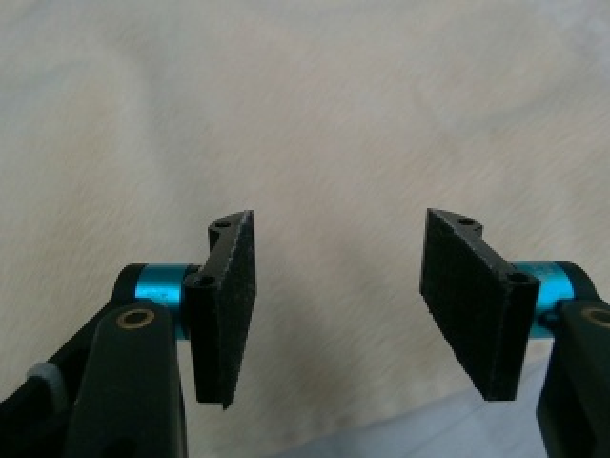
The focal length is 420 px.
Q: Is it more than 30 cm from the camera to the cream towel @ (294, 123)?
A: no
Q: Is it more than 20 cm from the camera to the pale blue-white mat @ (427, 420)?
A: no
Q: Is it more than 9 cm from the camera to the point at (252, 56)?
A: yes
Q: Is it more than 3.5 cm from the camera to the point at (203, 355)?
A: yes
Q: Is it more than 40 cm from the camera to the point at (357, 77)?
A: no
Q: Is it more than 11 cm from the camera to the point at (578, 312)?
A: no
